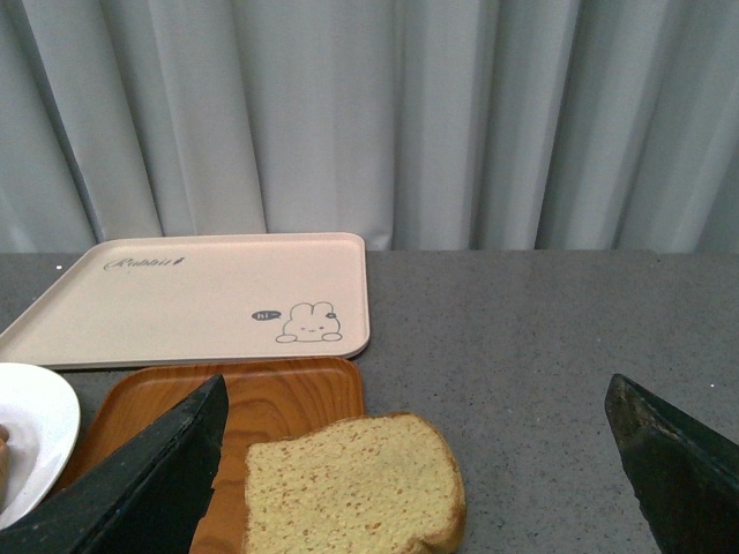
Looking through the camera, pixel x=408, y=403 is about 15.7 in away.
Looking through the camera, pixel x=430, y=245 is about 26.3 in away.
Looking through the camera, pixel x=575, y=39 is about 21.7 in away.
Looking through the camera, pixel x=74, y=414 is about 13.8 in away.
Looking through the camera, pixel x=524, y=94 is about 22.3 in away.
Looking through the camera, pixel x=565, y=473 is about 13.4 in away.
